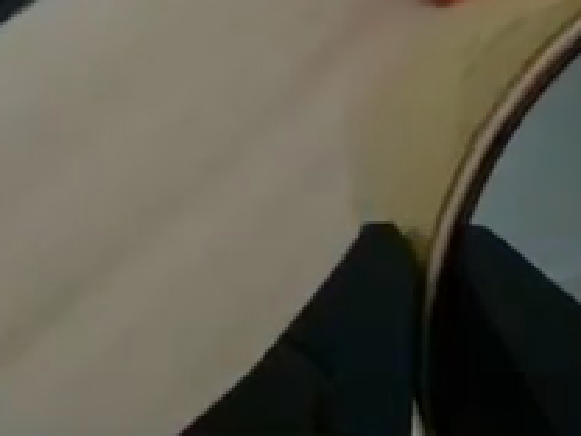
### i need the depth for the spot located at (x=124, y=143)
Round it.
14 inches

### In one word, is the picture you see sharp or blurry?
Blurry

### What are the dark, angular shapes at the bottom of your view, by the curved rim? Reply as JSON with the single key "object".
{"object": "gripper fingers"}

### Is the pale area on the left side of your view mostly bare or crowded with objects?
Mostly bare

